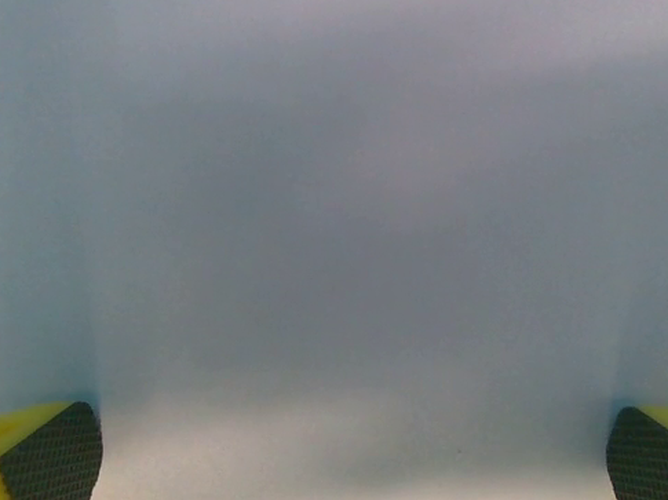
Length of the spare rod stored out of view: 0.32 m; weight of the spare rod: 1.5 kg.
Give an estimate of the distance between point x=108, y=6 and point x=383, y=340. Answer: 6.9 centimeters
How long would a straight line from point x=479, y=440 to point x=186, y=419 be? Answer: 5.1 centimeters
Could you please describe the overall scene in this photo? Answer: The view is mostly filled by a plain, blurry grey-blue surface that becomes paler towards the bottom. In the two lower corners, dark textured fingertips with yellow parts beside them are partly visible, and they are probably the gripper's own. No separate object can be clearly made out between them.
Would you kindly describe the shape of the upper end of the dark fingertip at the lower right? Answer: Its upper end is rounded.
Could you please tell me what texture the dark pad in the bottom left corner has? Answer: It has a fine, ridged, grid-like texture.
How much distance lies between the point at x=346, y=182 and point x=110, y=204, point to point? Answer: 3.9 centimeters
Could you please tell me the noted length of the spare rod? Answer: 0.32 m
